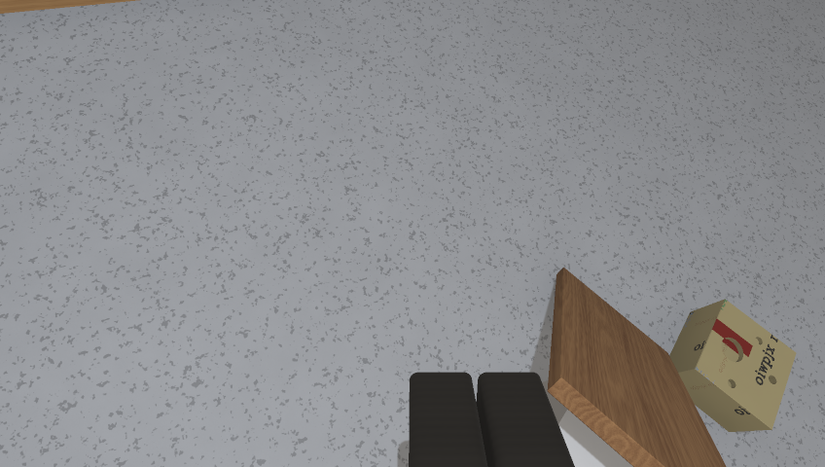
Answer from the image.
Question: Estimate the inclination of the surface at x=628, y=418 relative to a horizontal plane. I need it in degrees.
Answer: 45

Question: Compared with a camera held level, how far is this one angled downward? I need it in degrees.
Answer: 62

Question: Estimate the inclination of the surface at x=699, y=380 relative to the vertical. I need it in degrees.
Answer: 1

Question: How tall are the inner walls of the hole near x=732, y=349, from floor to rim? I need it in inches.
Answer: 0.2

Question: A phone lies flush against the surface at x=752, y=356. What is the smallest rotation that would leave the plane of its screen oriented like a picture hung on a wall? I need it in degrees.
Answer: 90

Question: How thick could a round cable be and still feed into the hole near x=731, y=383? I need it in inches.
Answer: 0.3

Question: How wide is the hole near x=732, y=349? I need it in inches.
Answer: 0.8

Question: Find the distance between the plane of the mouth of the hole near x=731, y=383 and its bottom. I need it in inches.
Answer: 0.2

